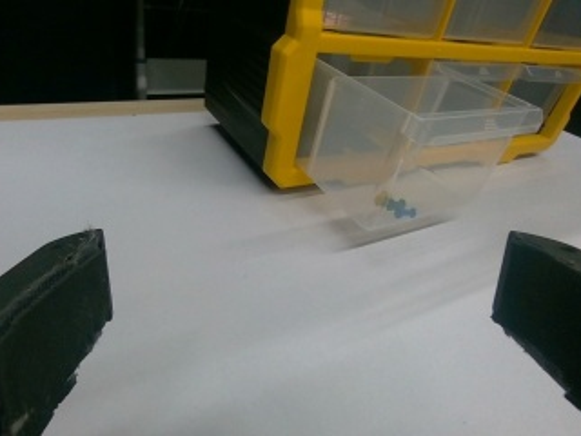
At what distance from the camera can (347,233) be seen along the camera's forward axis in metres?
0.293

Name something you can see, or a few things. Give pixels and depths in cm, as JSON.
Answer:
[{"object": "drawer", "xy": [407, 155], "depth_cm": 22.3}]

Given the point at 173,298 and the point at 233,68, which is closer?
the point at 173,298

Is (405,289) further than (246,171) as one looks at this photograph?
No

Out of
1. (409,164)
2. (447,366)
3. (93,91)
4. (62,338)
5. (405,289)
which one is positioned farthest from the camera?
(93,91)

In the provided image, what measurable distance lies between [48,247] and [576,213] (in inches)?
17.66

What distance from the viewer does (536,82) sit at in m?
0.422

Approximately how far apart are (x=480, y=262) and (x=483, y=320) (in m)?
0.061

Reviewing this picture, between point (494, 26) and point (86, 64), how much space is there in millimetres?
1204

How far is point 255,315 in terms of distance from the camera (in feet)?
0.698

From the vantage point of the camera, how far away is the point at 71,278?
0.227ft

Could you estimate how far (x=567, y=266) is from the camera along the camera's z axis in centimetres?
7.6

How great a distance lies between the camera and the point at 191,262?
238 millimetres

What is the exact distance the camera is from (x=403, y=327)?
8.91 inches

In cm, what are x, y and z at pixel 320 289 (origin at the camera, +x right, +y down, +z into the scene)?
(1.8, 4.3, 23.9)

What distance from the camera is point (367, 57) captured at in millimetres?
291

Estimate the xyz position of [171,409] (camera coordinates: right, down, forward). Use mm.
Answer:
(-50, 81, 163)

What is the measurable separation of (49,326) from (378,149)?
19.9 cm
